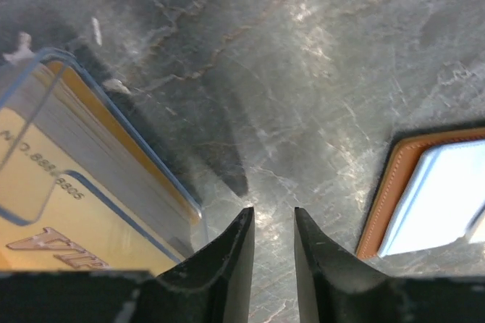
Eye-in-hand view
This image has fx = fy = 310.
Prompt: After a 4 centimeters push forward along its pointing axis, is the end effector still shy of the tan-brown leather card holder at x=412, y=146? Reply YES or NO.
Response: NO

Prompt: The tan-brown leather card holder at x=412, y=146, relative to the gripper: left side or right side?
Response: right

